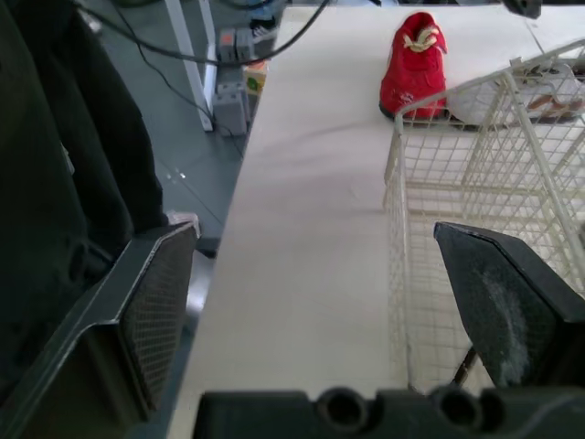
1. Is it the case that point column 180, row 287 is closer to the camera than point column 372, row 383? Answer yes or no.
yes
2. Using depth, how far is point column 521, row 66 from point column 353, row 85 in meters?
roughly 0.265 m
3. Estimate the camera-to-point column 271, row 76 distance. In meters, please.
It's roughly 0.492 m from the lens.
